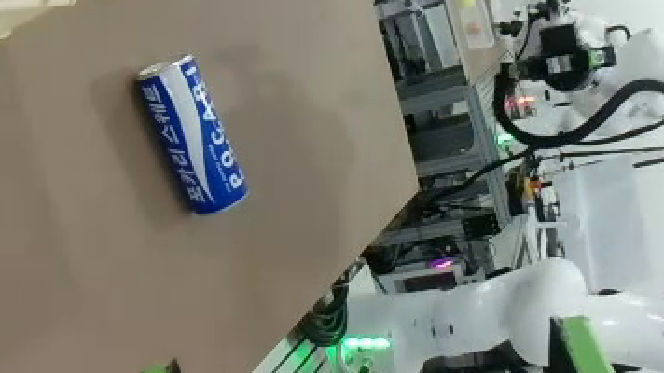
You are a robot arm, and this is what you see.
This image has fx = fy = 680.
Figure out the length of the blue can @ column 189, row 129. A rough figure will do.
Approximately 135 mm.
Planning a pinch grasp on the blue can @ column 189, row 129: how wide is it? A rough figure will do.
Approximately 52 mm.
Along the viewing direction, how far away is the blue can @ column 189, row 129? A rough figure will do.
Approximately 545 mm.
